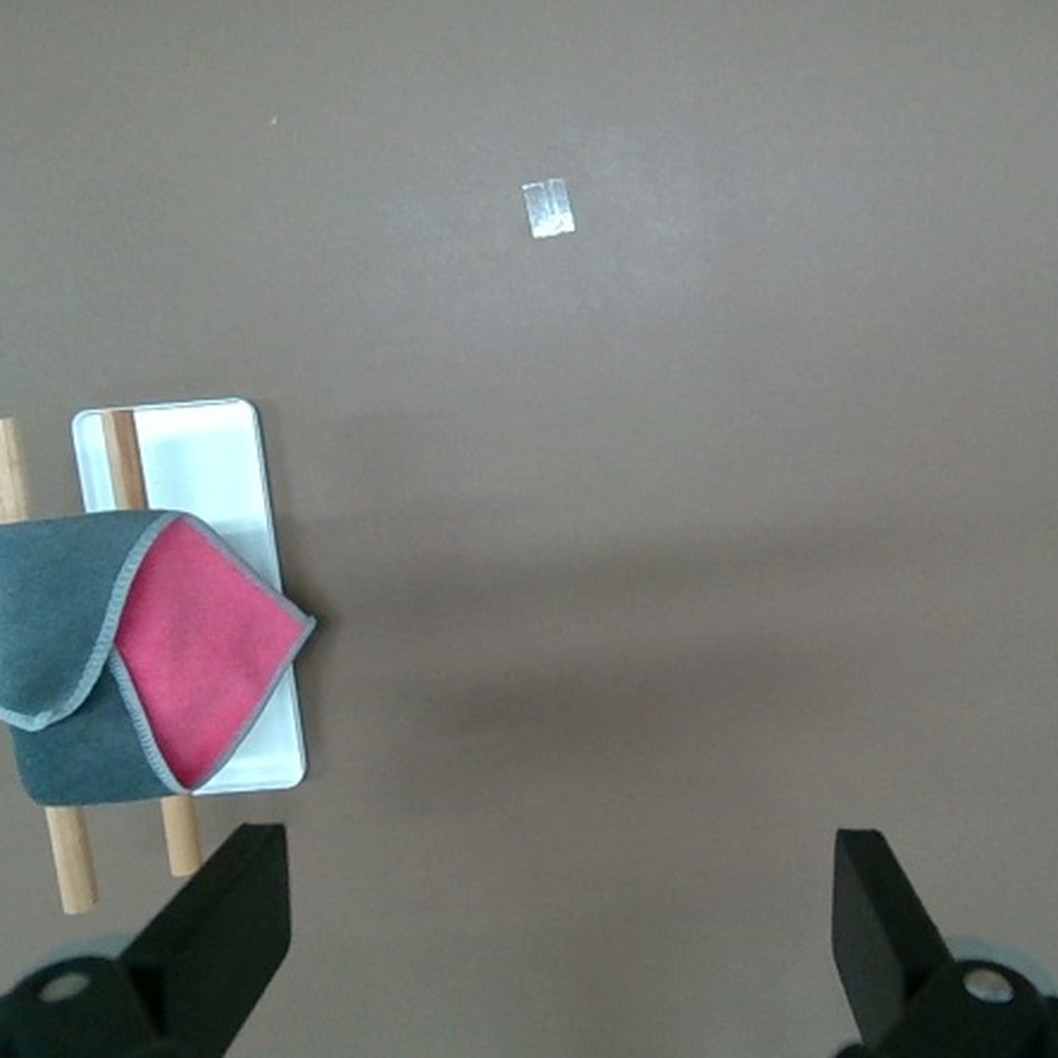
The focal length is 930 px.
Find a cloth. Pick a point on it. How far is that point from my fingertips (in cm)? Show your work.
Where the fingertips would meet: pixel (566, 845), depth ≈ 16.4 cm
Cloth: pixel (137, 642), depth ≈ 44.2 cm
Forward = object depth − fingertip depth = 44.2 − 16.4 = 27.8 cm
Right of the fingertips ≈ -22.4 cm
Down from the fingertips ≈ 0.8 cm
Straight-line distance = √(forward² + right² + down²) = √(27.8² + (-22.4)² + 0.8²) = 35.7 cm
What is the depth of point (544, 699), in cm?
57.3
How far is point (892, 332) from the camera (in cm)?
54.4
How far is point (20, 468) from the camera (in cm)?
42.2
